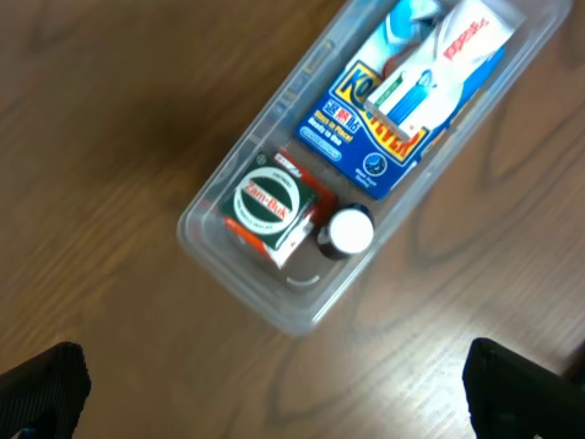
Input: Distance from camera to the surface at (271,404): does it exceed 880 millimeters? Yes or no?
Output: no
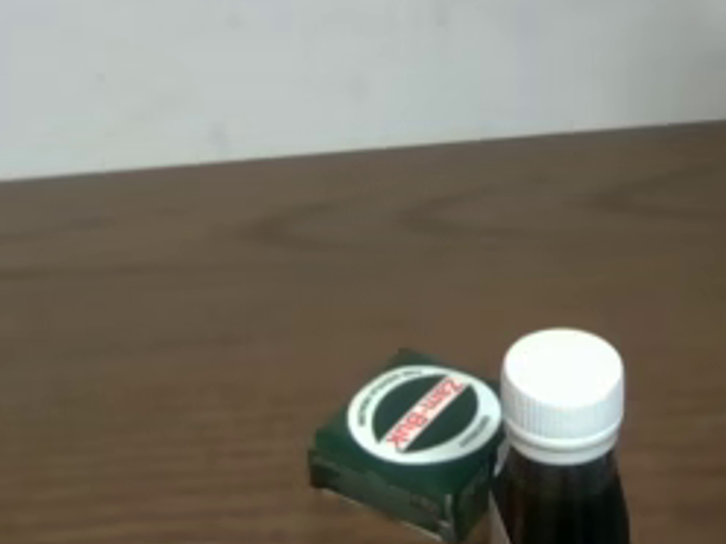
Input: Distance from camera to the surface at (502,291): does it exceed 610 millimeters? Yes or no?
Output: no
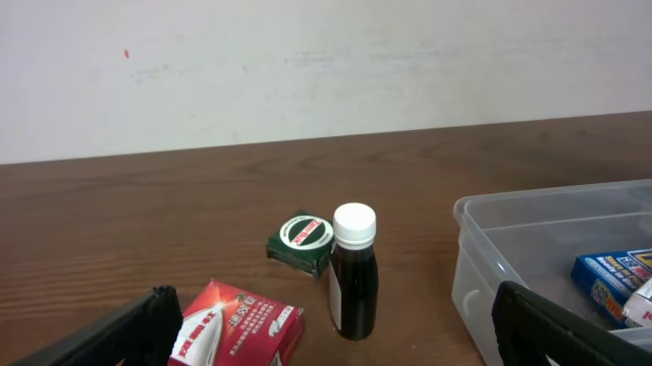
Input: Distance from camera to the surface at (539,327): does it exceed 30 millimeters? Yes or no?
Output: yes
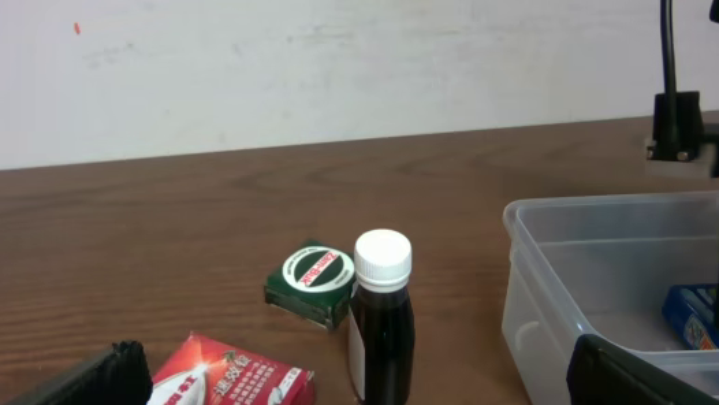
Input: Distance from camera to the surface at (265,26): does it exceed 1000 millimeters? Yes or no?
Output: no
